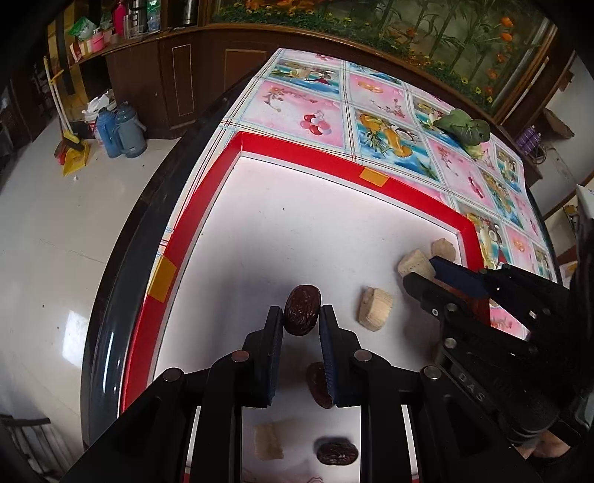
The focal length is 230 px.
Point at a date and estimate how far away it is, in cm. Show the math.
Location: (302, 310)
Opposite edges: (294, 335), (308, 284)
Size in the image = sqrt((308 - 294)^2 + (335 - 284)^2) = 53 px
Actual size ≈ 2.8 cm
Depth = focal length * actual size / size in the image = 230 * 2.8 / 53 = 12.2 cm
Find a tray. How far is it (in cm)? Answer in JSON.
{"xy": [297, 149], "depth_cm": 18.0}
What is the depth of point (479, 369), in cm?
7.1
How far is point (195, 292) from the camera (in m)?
0.136
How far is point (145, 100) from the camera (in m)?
0.865
